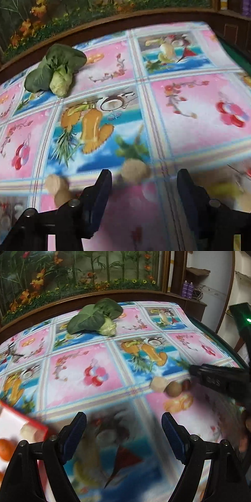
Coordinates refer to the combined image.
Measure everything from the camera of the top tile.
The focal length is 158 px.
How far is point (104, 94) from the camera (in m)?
0.213
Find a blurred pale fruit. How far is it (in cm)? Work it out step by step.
Pixel: (135, 171)
Edges: (122, 165), (145, 179)
Apparent size = sqrt((145 - 122)^2 + (179 - 165)^2) = 27 px
True size: about 2.3 cm
Depth = focal length * true size / apparent size = 158 * 2.3 / 27 = 13.5 cm
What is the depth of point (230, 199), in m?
0.106
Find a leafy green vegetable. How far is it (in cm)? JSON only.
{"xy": [56, 72], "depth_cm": 21.1}
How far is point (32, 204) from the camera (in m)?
0.122
